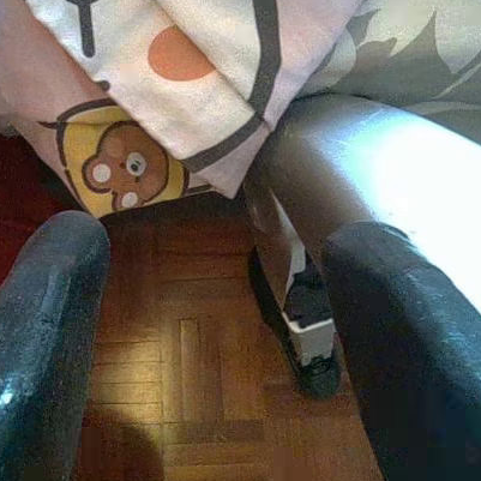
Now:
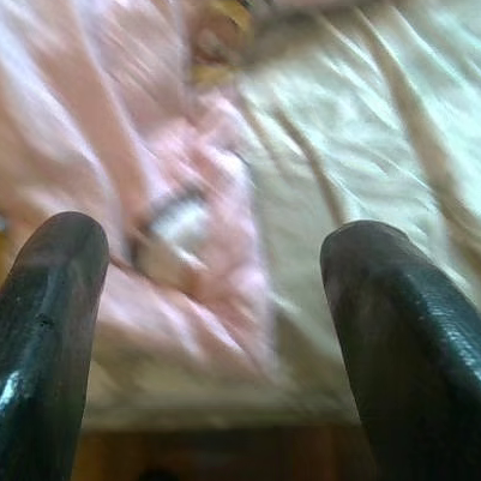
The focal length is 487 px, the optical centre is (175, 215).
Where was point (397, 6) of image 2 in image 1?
out of view
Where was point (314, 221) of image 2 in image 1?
out of view
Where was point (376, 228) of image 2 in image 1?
on the gripper
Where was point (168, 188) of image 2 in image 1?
out of view
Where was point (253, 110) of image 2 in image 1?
out of view
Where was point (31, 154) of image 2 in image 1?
out of view
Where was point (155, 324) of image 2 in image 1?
out of view
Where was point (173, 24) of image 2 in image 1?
out of view
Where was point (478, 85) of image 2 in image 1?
out of view
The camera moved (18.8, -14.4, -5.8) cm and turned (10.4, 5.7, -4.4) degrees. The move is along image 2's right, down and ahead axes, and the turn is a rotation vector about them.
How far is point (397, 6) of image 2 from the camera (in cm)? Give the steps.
Same point in image 1: out of view, so can't triangulate
Depth ≈ 41.2 cm
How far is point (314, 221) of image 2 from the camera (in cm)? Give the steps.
Same point in image 1: out of view, so can't triangulate
Depth ≈ 33.5 cm
